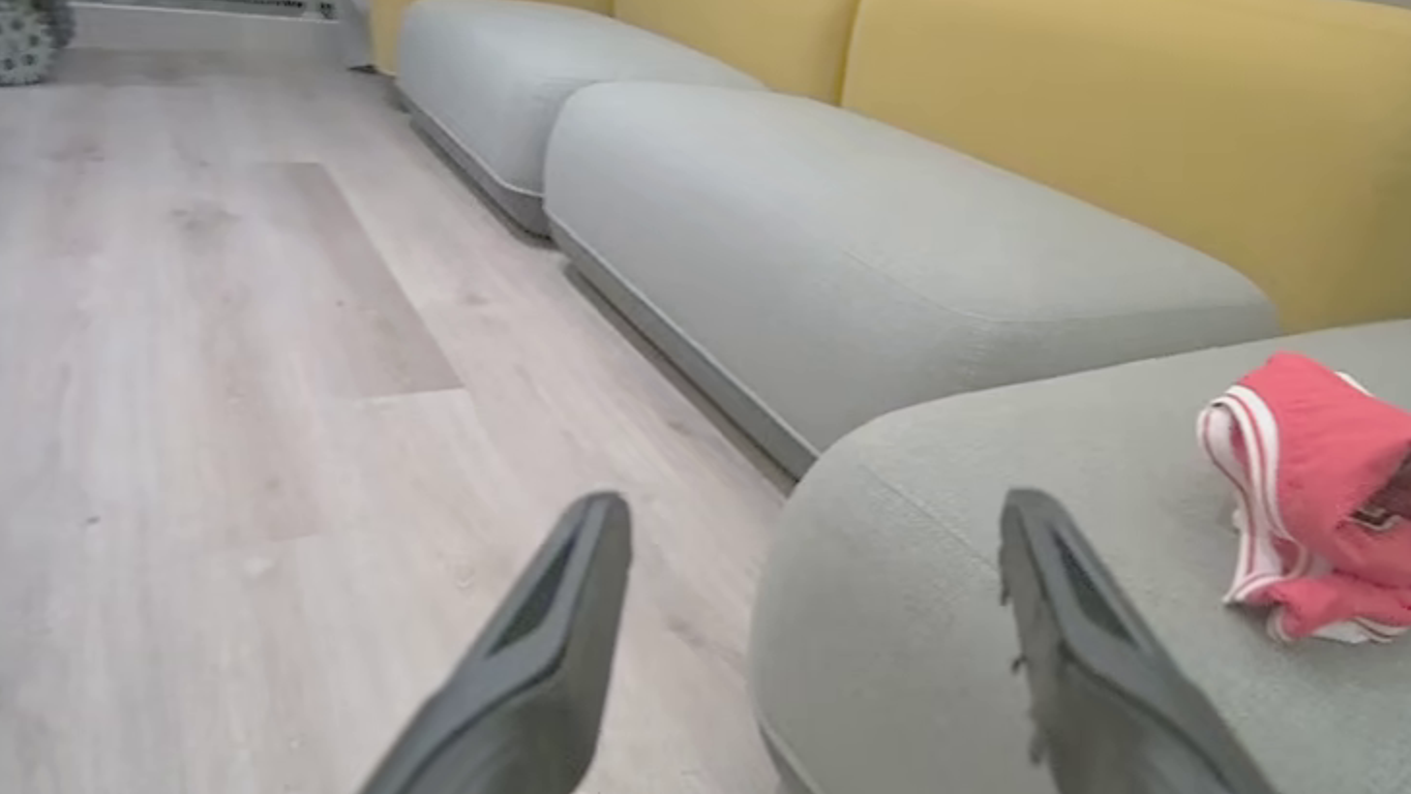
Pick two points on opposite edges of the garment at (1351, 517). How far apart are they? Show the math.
Physical size ≈ 13.7 cm
Endpoints: (1345, 377), (1358, 642)
Apparent size = sqrt((1358 - 1345)^2 + (642 - 377)^2) = 265 px
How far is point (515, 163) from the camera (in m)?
1.842
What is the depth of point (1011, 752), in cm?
48.9
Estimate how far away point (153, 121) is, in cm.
229.0
